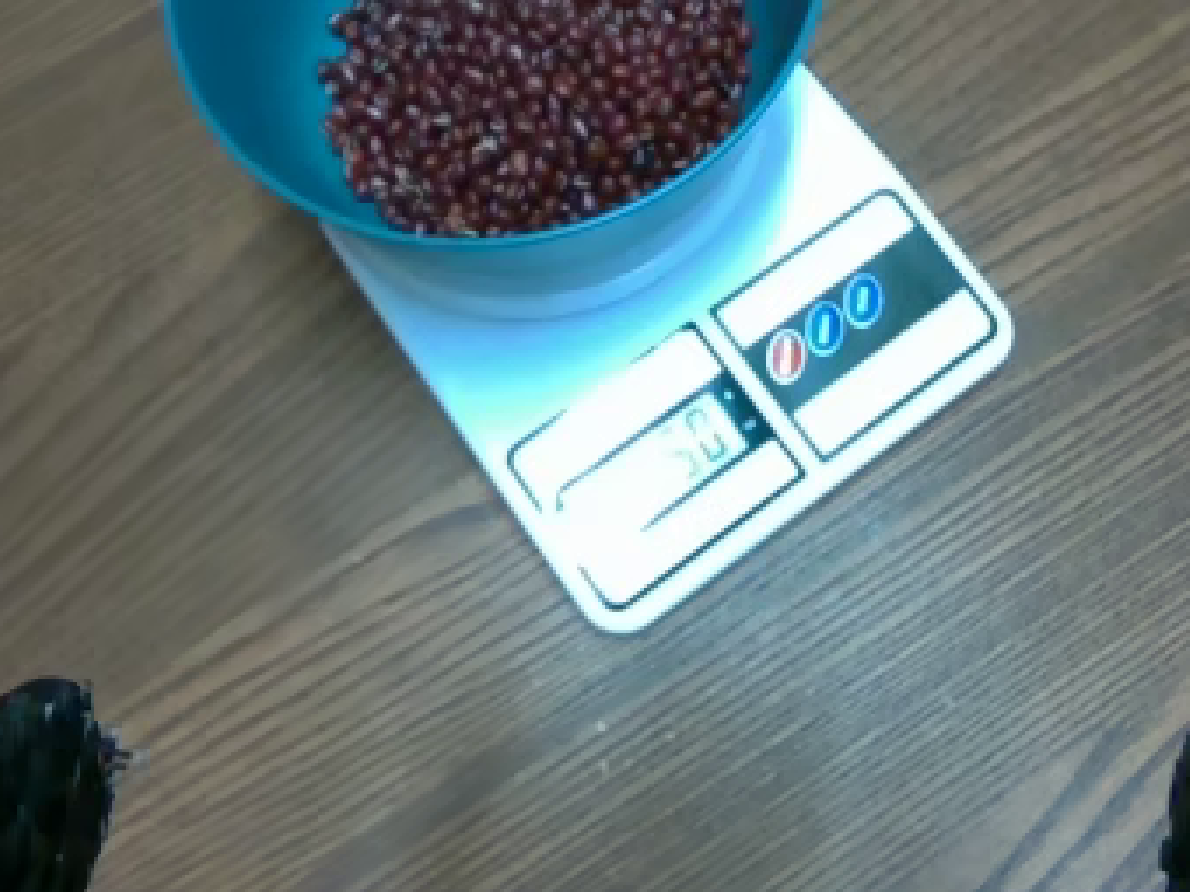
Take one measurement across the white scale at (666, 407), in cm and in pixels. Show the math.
Real size ≈ 15.2 cm
Opposite edges: (466, 442), (886, 157)
Apparent size = sqrt((886 - 466)^2 + (442 - 157)^2) = 508 px
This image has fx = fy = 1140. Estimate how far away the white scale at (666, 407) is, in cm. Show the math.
Depth = focal length * real size / apparent size = 1140 * 15.2 / 508 = 34.1 cm
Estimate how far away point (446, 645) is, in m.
0.332
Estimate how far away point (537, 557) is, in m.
0.338
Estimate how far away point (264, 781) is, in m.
0.322
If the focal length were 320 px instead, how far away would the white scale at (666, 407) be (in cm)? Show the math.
Depth = focal length * real size / apparent size = 320 * 15.2 / 508 = 9.6 cm
